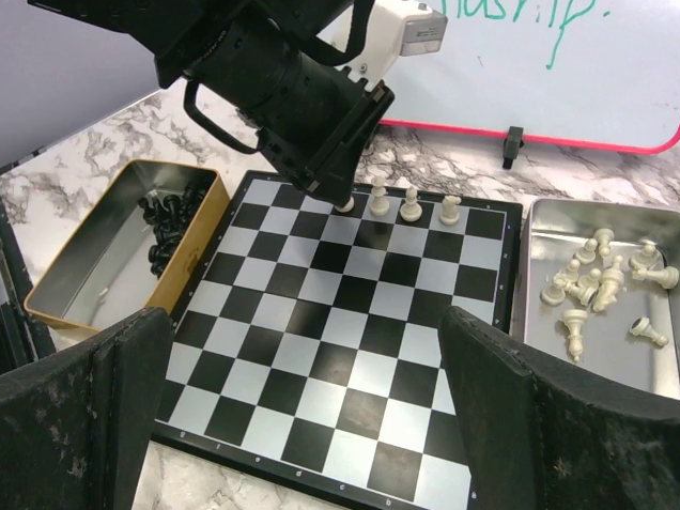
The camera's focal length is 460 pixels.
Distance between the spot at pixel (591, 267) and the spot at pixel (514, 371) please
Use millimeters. 355 millimeters
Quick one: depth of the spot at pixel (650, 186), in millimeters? 445 millimeters
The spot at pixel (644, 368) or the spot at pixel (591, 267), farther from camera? the spot at pixel (591, 267)
